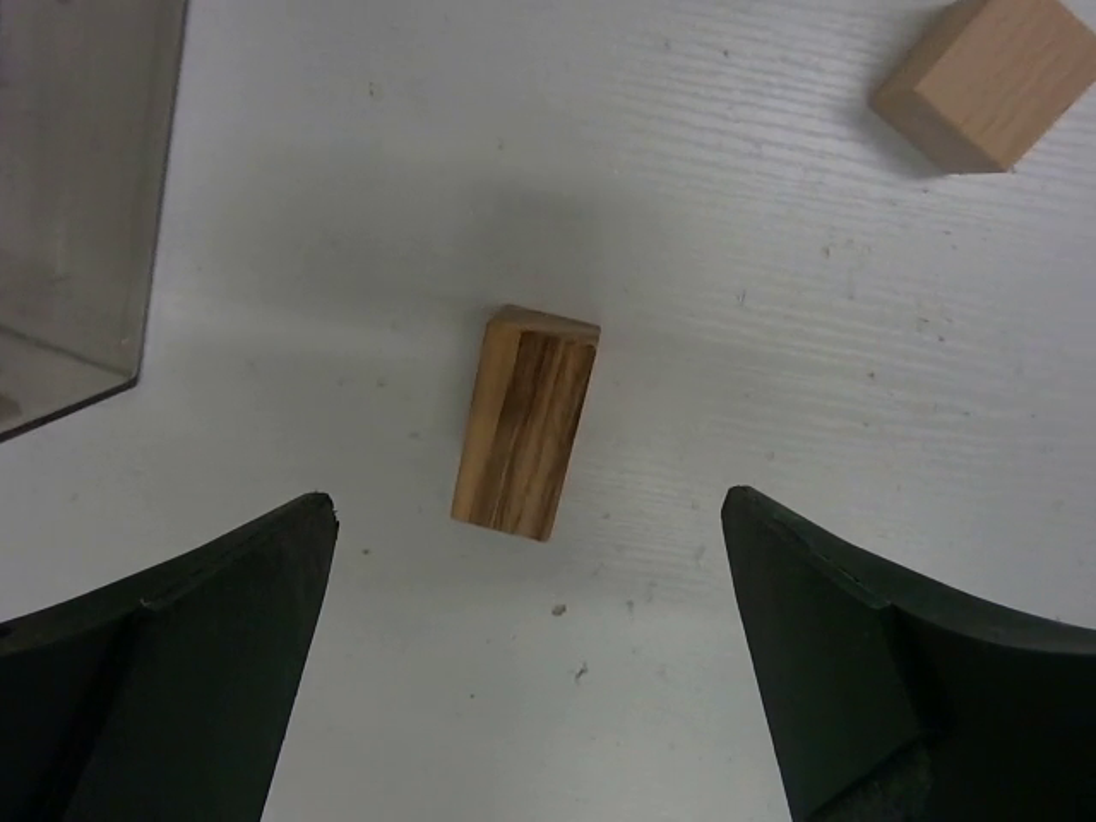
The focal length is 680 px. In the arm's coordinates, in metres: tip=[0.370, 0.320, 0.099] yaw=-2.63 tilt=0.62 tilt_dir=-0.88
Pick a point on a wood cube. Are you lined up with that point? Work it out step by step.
Wood cube: pixel (980, 77)
Spot straight below the gripper: (550, 450)
Offset right in the picture ≈ 0.096 m
Offset up in the picture ≈ 0.089 m
Picture right, in the arm's axes = (cos(yaw), sin(yaw)) = (cos(-2.63), sin(-2.63)) = (-0.872, -0.490)
Picture up, in the arm's axes = (-sin(yaw), cos(yaw)) = (0.490, -0.872)
Move = offset right × picture right + offset up × picture up = 0.096 × (-0.872, -0.490) + 0.089 × (0.490, -0.872) = (-0.040, -0.125) m
Goal = tip + move = (0.370, 0.320) + (-0.040, -0.125) = (0.330, 0.195) m
Distance to move = √((-0.040)² + (-0.125)²) = 0.131 m
Lined up (within 0.02 m)? 0.131 ≥ 0.02, so no
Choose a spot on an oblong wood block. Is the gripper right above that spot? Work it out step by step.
Oblong wood block: pixel (526, 425)
Spot straight below the gripper: (550, 450)
Offset right in the picture ≈ -0.006 m
Offset up in the picture ≈ 0.007 m
Picture right, in the arm's axes = (cos(yaw), sin(yaw)) = (cos(-2.63), sin(-2.63)) = (-0.872, -0.490)
Picture up, in the arm's axes = (-sin(yaw), cos(yaw)) = (0.490, -0.872)
Move = offset right × picture right + offset up × picture up = -0.006 × (-0.872, -0.490) + 0.007 × (0.490, -0.872) = (0.009, -0.003) m
Goal = tip + move = (0.370, 0.320) + (0.009, -0.003) = (0.379, 0.317) m
Distance to move = √(0.009² + (-0.003)²) = 0.009 m
Lined up (within 0.02 m)? 0.009 < 0.02, so yes
